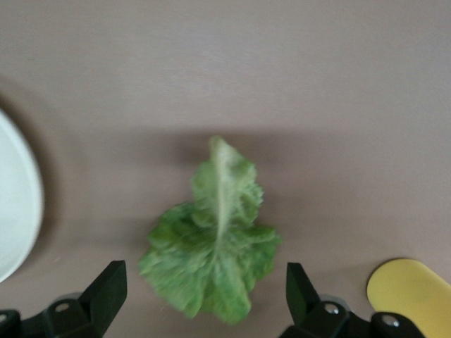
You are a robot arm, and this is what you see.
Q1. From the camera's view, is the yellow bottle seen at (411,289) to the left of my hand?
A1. No.

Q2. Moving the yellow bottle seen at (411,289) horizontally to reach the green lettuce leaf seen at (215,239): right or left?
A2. Left.

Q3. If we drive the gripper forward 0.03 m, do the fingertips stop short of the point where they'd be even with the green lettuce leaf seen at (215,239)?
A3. Yes.

